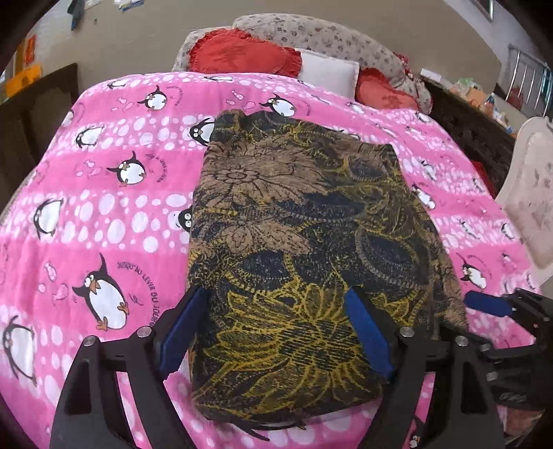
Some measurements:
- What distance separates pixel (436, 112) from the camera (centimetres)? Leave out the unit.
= 91.6
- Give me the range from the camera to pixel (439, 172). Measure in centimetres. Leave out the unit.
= 32.2
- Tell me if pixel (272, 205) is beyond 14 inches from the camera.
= nope
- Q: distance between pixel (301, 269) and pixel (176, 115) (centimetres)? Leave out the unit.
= 26.0
